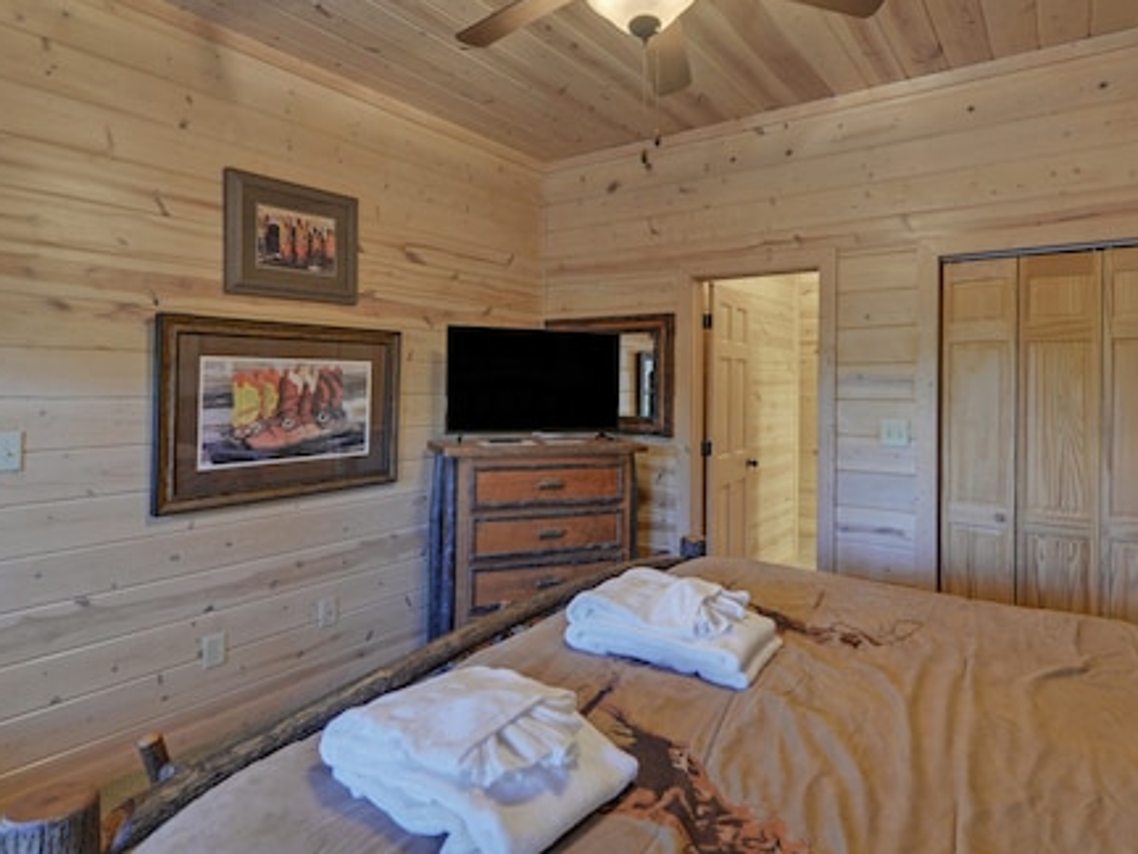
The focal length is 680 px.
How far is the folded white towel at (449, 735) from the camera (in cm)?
103.6
